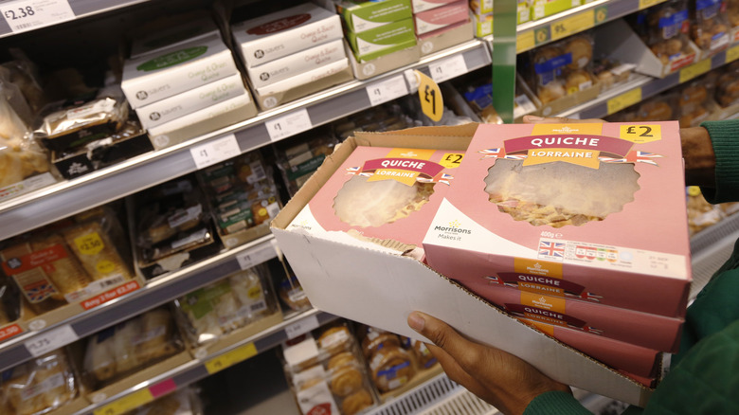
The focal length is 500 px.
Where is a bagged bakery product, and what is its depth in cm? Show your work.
Position in the image: (130, 346)
Opposite edges: (83, 369), (173, 325)
Size in pixels = √((173 − 83)² + (369 − 325)²) = 100 px
Actual size ≈ 19.0 cm
Depth = focal length × actual size / size in pixels = 500 × 19.0 / 100 = 95.0 cm
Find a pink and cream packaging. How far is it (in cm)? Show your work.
Position in the image: (586, 243)
Opposite edges: (439, 207), (685, 222)
Size in pixels = √((685 − 439)² + (222 − 207)²) = 246 px
Actual size ≈ 21.4 cm
Depth = focal length × actual size / size in pixels = 500 × 21.4 / 246 = 43.5 cm
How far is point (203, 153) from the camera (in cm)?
76.3
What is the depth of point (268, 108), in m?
0.798
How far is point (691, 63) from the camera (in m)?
1.140
